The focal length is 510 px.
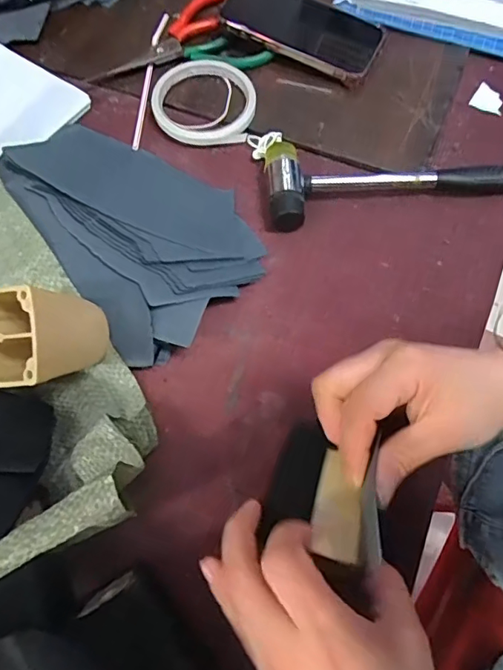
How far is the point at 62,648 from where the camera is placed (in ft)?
0.772

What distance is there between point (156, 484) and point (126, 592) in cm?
7.6

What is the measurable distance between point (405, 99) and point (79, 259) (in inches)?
12.55

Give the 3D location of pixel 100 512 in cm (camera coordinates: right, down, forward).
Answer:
(-7.6, 8.9, 25.4)

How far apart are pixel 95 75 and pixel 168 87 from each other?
0.232 ft

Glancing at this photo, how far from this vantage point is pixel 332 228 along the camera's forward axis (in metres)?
0.408

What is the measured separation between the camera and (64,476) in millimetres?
314

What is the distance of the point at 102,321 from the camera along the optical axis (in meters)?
0.346

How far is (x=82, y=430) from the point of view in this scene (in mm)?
336

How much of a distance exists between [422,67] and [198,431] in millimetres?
384

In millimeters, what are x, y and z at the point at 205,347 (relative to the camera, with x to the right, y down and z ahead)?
(-34, 9, 367)

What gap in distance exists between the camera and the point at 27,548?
250 mm

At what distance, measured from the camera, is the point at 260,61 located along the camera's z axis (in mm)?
468

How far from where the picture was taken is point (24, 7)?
0.493m

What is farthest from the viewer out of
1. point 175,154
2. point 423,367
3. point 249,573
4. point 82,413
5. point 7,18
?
point 7,18

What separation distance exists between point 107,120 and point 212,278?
204mm

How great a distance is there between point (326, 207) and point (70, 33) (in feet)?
1.055

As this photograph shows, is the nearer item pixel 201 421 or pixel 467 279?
pixel 201 421

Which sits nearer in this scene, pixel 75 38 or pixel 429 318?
pixel 429 318

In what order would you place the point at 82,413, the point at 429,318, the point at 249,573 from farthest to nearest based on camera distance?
the point at 429,318 > the point at 82,413 > the point at 249,573

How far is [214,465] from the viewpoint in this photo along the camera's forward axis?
0.335m

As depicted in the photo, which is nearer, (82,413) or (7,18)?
(82,413)

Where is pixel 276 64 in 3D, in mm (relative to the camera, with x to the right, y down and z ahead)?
(23, -250, 468)
